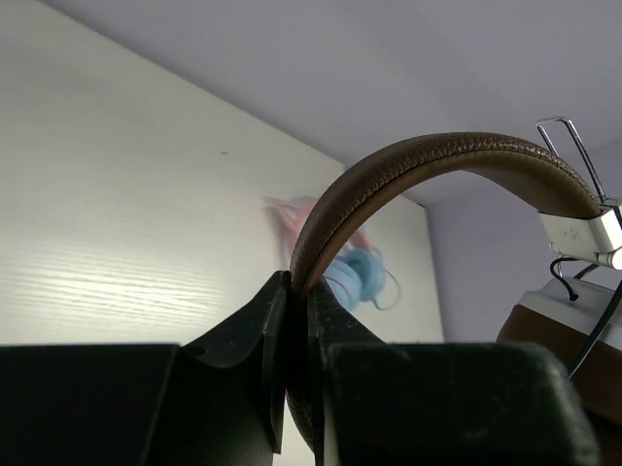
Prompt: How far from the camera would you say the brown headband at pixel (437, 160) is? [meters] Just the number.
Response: 0.121

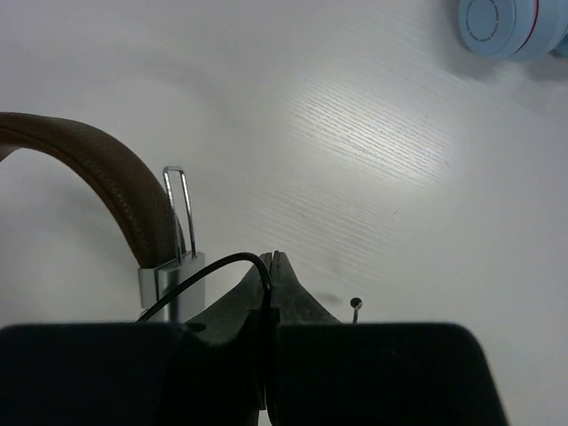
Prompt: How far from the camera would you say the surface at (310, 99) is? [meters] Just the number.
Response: 0.302

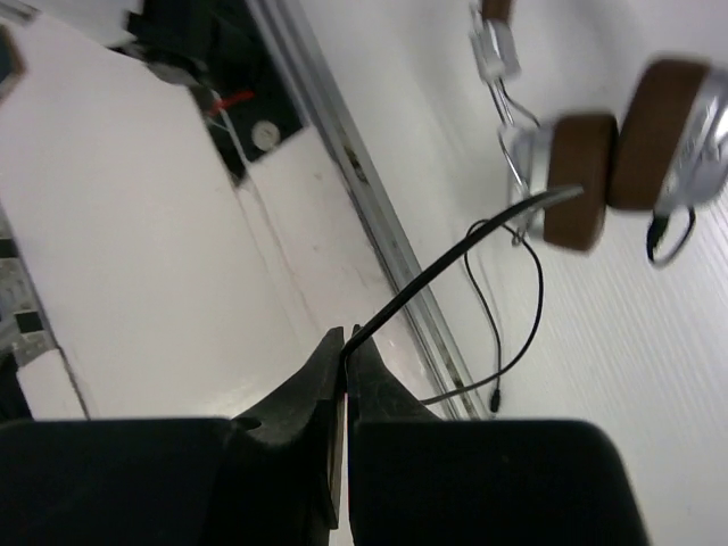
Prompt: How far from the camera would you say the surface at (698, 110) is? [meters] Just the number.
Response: 0.188

